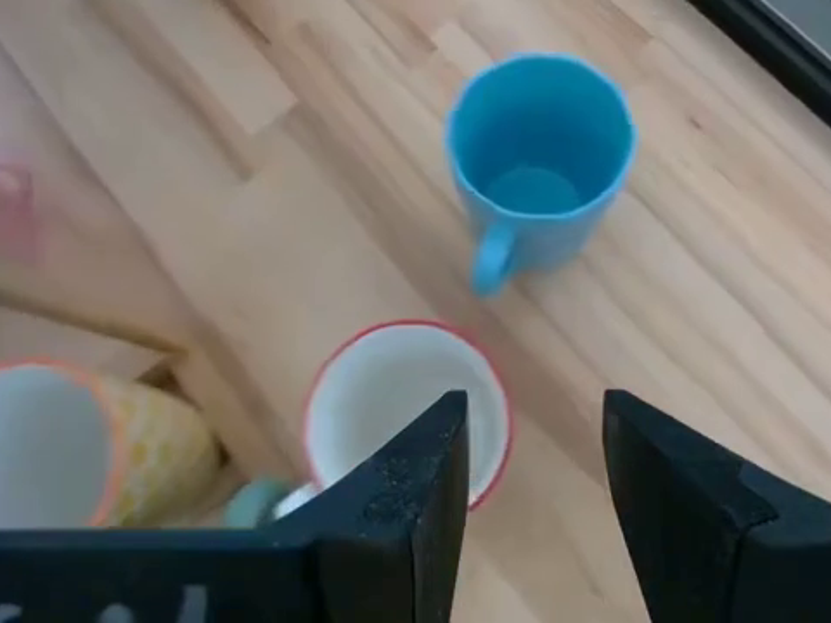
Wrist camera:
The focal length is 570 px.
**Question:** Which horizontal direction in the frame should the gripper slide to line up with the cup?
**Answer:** left

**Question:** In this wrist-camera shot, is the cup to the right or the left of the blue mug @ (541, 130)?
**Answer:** left

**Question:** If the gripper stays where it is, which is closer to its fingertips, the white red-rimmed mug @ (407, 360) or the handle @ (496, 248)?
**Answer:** white red-rimmed mug

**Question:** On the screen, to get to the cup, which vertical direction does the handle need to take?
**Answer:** down

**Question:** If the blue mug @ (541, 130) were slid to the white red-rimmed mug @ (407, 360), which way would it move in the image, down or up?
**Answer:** down

